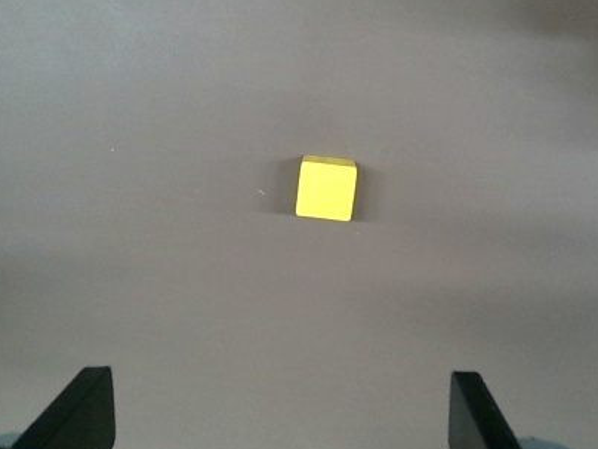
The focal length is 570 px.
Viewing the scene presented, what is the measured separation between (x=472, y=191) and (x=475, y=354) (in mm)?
169

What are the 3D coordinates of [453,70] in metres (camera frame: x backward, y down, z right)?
(-0.525, -0.145, 0.146)

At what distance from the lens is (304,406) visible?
61.3cm

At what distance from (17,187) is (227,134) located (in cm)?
21.7

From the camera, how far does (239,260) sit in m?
0.58

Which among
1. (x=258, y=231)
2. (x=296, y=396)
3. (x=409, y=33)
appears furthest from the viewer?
(x=296, y=396)

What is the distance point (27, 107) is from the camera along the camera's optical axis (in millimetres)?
556

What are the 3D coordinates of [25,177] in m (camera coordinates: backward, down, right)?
(-0.572, -0.048, -0.268)

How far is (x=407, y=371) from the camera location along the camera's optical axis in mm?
597

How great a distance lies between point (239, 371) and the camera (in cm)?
60.8

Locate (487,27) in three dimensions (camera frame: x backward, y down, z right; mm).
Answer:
(-514, -184, 177)

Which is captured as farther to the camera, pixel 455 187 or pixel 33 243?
pixel 33 243

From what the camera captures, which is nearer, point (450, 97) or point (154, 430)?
point (450, 97)

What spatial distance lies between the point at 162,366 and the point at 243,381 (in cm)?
8.5

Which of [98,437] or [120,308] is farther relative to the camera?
[120,308]

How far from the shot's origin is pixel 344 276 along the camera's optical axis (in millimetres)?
578

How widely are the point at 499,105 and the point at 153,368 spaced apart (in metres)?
0.44

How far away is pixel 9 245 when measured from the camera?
0.59 metres

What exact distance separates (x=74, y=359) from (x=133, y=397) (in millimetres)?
73

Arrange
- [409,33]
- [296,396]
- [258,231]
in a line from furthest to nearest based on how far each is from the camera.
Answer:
[296,396]
[258,231]
[409,33]

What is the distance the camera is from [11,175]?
0.57 metres

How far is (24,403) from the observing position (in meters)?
0.63

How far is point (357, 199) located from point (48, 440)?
1.494 feet
